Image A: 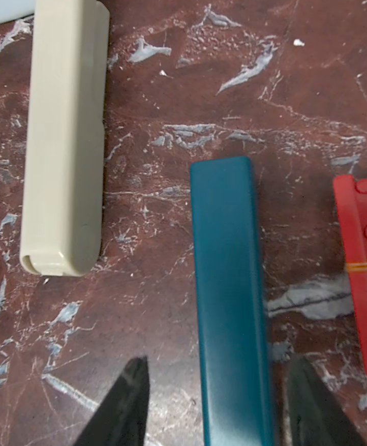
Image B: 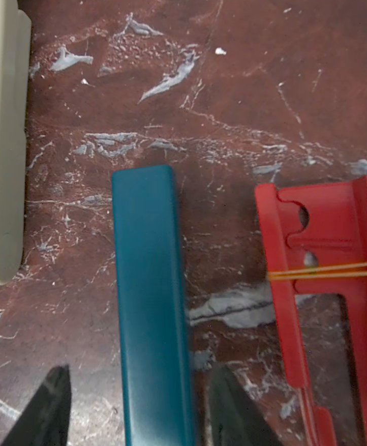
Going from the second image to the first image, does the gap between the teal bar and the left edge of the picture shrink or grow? grow
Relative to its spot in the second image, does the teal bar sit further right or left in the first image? right
